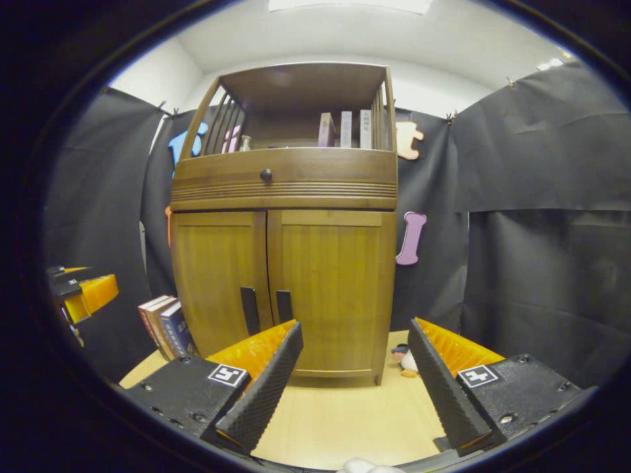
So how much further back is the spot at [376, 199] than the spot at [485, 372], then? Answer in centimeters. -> About 36.8 cm.
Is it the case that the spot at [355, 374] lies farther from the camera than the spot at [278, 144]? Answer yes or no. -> No.
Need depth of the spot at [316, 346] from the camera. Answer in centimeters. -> About 46.2 cm.
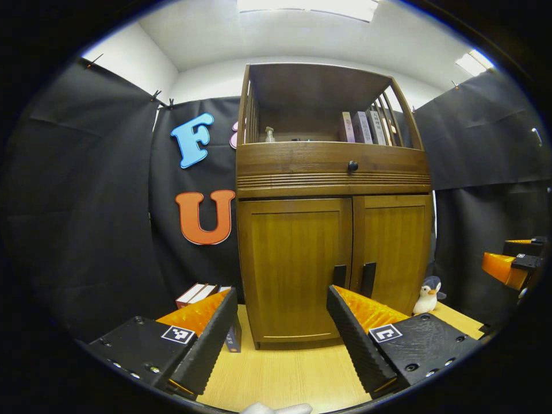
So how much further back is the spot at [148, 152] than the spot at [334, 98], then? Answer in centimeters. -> About 9.7 cm.
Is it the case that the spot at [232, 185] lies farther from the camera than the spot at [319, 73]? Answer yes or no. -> Yes.
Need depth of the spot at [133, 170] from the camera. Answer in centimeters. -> About 65.2 cm.
